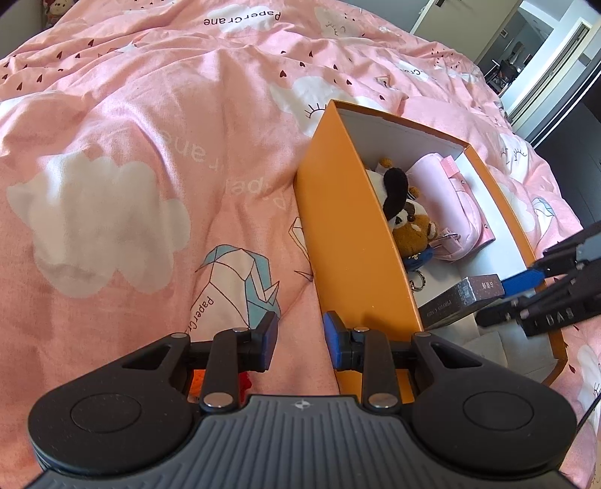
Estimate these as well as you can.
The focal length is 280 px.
Please estimate how far the orange box at (349, 241) lies from pixel (420, 226). Round it. -> About 11 cm.
What distance is the orange box at (349, 241) from the camera at? Round it. -> About 21 cm.
For this image, is pixel (361, 200) less than 10 cm away from the camera? -> No.
Using depth, how far is pixel (306, 391) from pixel (361, 200)? Round it. -> About 16 cm.
